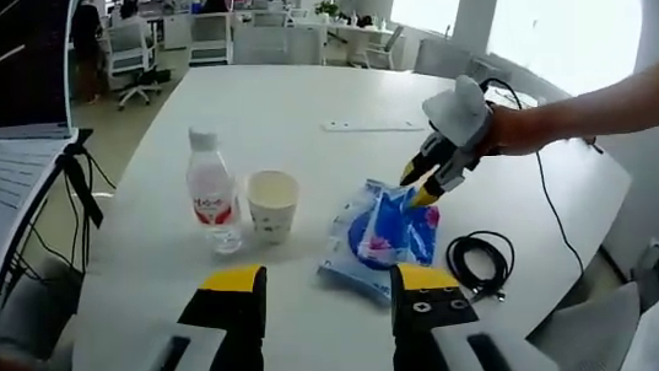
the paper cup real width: 2 inches
